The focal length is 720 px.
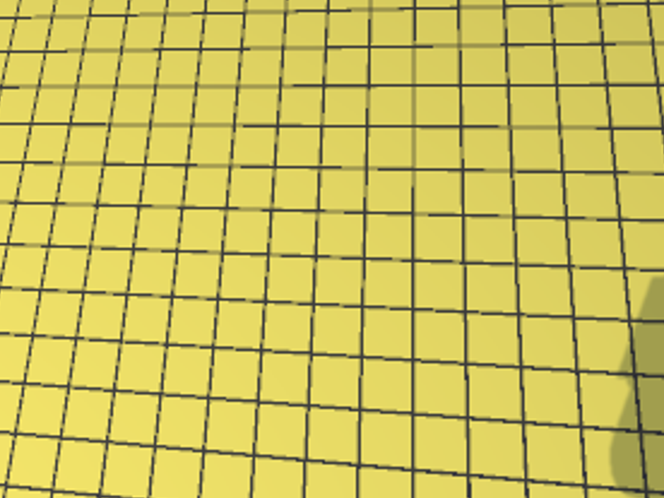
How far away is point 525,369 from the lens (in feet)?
0.603

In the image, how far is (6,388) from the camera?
188 mm

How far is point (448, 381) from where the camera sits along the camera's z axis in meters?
0.184

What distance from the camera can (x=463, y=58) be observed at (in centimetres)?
20.6

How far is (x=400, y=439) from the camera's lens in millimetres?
181

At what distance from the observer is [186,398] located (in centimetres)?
18.5

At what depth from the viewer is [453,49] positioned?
20.7 cm
